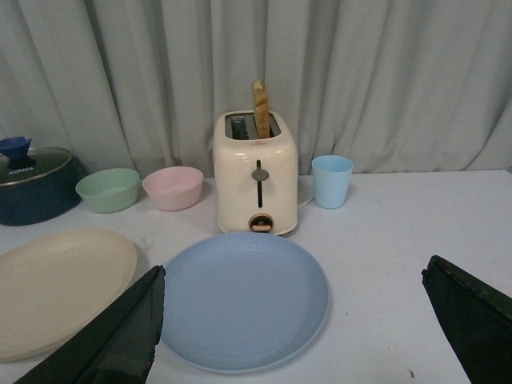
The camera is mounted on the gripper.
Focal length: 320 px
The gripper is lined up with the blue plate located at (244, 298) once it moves 2.5 cm to the left and 26.0 cm down.
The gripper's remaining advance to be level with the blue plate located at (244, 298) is 22.1 cm.
